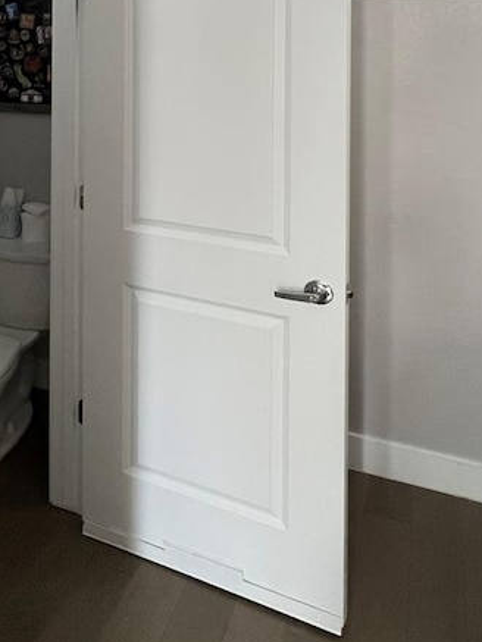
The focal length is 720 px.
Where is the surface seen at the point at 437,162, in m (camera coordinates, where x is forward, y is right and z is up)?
(2.40, 0.64, 0.53)

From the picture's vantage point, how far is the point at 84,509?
2.24 meters

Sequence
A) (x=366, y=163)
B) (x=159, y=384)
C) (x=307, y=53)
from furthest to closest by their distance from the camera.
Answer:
(x=366, y=163) > (x=159, y=384) > (x=307, y=53)

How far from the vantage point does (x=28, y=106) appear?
290cm

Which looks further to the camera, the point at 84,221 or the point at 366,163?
the point at 366,163

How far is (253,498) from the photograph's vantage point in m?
1.99

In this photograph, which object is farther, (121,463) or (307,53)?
(121,463)

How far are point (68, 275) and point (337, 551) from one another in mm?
1106

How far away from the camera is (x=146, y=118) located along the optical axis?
75.7 inches

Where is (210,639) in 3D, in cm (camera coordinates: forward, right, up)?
(188, -8, -80)

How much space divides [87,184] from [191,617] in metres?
1.22

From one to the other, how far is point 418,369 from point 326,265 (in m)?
0.95

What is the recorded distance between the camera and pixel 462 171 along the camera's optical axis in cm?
238

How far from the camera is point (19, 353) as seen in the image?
263cm

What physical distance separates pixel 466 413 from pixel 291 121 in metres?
1.29

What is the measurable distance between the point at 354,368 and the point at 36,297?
4.09ft

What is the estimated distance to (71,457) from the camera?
2.35 meters

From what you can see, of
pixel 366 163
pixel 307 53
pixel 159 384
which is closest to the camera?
pixel 307 53

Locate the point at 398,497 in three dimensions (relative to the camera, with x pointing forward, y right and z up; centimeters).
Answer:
(258, 53, -59)

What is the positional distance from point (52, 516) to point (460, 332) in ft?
4.86

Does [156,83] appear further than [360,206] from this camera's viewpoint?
No

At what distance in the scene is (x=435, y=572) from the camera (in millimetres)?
2211

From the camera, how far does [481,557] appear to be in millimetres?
2282
